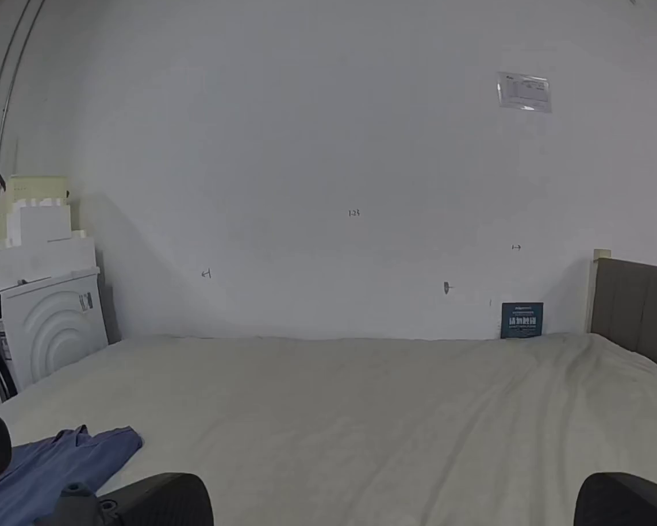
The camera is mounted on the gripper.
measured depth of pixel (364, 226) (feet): 4.0
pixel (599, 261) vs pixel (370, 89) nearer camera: pixel (599, 261)
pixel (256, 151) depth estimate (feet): 4.2
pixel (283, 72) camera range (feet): 4.0
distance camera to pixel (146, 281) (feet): 4.7
